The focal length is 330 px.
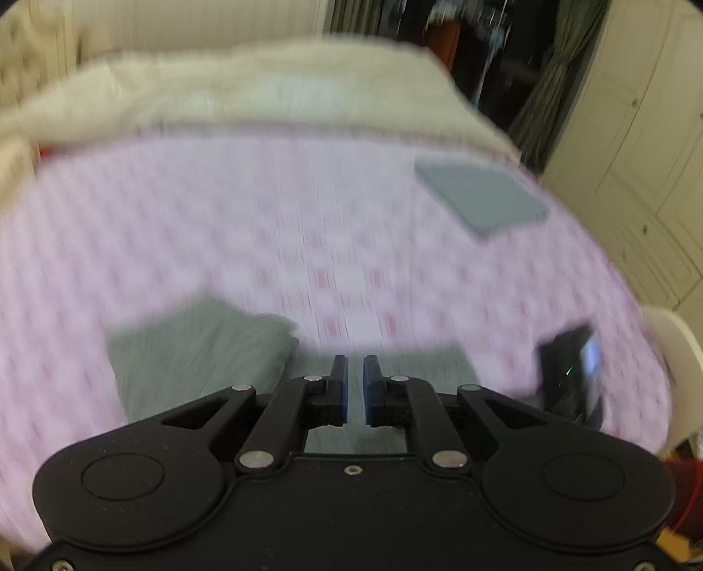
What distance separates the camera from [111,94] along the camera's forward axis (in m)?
0.604

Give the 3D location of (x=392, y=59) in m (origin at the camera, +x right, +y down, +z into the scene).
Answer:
(0.132, -0.815, 0.931)

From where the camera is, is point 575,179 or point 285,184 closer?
point 285,184

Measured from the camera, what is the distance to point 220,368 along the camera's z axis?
0.291 meters

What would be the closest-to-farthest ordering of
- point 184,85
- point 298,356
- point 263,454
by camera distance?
point 263,454, point 298,356, point 184,85

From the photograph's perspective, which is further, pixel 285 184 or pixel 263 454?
pixel 285 184

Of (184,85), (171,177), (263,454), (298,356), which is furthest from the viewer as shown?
(184,85)

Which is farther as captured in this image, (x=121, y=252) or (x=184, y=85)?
(x=184, y=85)

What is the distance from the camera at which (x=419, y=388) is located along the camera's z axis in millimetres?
96

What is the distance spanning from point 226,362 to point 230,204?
281 millimetres

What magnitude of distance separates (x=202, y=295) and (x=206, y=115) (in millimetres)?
601

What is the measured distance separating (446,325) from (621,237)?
5.443 feet

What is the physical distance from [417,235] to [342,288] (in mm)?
164

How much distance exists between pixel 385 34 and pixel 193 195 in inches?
71.90

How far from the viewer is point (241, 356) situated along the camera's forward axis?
0.304 metres

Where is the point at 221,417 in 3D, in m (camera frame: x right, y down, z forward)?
(-0.034, 0.032, 0.075)

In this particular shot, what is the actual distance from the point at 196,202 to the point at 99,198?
220 millimetres

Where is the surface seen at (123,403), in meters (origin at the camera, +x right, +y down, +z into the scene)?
(-0.222, 0.106, 0.245)

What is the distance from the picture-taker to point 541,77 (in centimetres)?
177.3

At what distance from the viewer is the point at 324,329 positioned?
349 millimetres

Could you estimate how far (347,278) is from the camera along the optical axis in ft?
1.325

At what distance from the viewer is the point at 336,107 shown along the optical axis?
2.402 feet

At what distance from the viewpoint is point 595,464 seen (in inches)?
1.96
